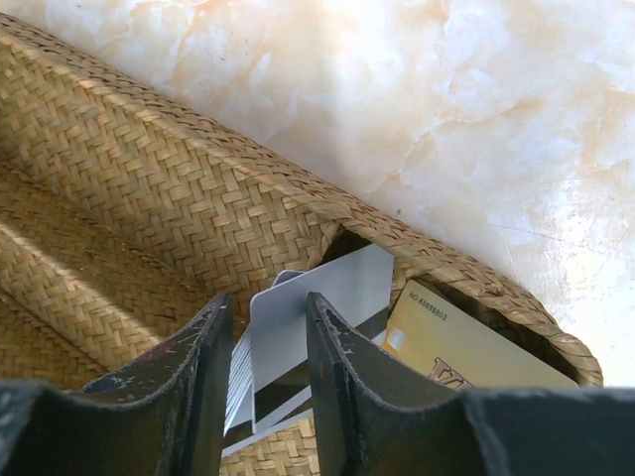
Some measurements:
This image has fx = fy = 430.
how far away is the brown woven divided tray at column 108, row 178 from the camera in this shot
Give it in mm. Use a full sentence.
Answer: Seen from the camera, the brown woven divided tray at column 108, row 178 lies at a depth of 241 mm.
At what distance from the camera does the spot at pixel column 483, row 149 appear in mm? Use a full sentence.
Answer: Seen from the camera, the spot at pixel column 483, row 149 lies at a depth of 196 mm.
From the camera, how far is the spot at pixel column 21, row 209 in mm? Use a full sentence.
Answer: The depth at the spot at pixel column 21, row 209 is 211 mm.
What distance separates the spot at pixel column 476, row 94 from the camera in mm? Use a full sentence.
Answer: The distance from the camera to the spot at pixel column 476, row 94 is 193 mm.
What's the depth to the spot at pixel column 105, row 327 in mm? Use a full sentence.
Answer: Measured from the camera, the spot at pixel column 105, row 327 is 255 mm away.
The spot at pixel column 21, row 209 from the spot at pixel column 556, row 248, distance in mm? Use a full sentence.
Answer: The spot at pixel column 556, row 248 lies at a distance from the spot at pixel column 21, row 209 of about 260 mm.
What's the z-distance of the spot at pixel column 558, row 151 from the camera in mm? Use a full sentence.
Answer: In this image, the depth of the spot at pixel column 558, row 151 is roughly 189 mm.
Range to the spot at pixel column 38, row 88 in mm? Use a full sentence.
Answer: The spot at pixel column 38, row 88 is at a depth of 244 mm.
